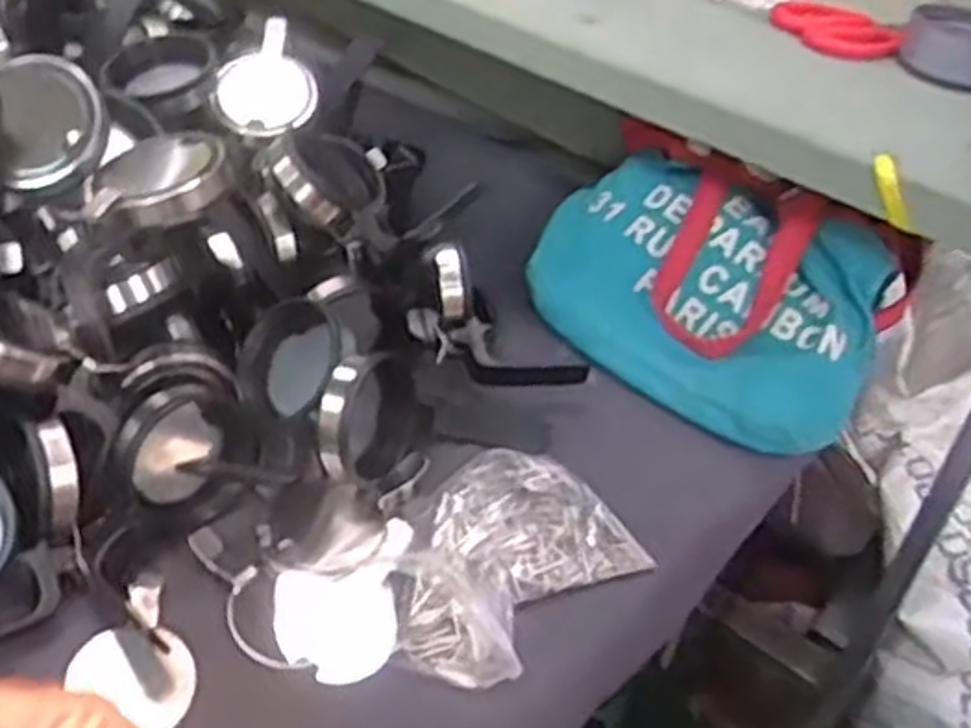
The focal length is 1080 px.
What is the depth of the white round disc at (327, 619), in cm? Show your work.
Opposite edges: (272, 627), (398, 627)
Physical size ≈ 6.0 cm
Size in pixels = 398 - 272 = 126 px
Depth = focal length × physical size / size in pixels = 1080 × 6.0 / 126 = 51.4 cm
